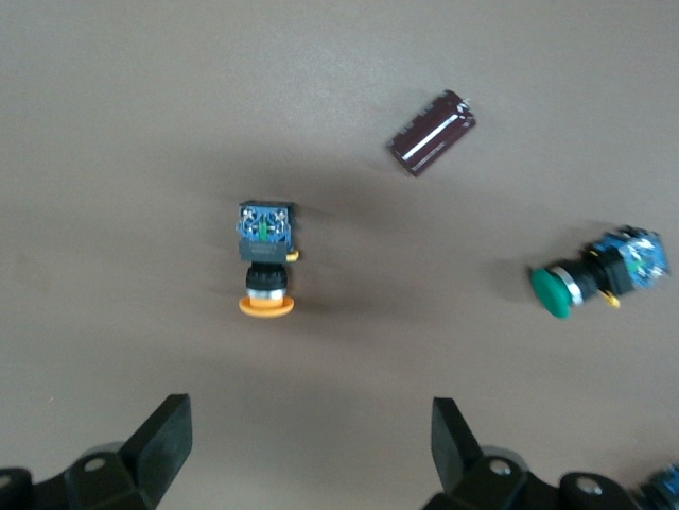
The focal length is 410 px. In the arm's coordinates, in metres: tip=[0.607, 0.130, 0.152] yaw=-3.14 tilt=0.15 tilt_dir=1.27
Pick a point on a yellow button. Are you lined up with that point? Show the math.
Yellow button: at (265, 269)
Spot straight below the gripper: (334, 284)
Error right in the image ~ -0.047 m
Error up in the image ~ 0.019 m
Image right, in the arm's axes = (cos(yaw), sin(yaw)) = (cos(-3.14), sin(-3.14)) = (-1.000, -0.002)
Image up, in the arm's axes = (-sin(yaw), cos(yaw)) = (0.002, -1.000)
Move = error right * image right + error up * image up = -0.047 * (-1.000, -0.002) + 0.019 * (0.002, -1.000) = (0.047, -0.019) m
Goal = tip + move = (0.607, 0.130) + (0.047, -0.019) = (0.654, 0.111) m
Distance to move = sqrt(0.047**2 + (-0.019)**2) = 0.051 m
Lined up (within 0.02 m)? 0.051 >= 0.02, so no
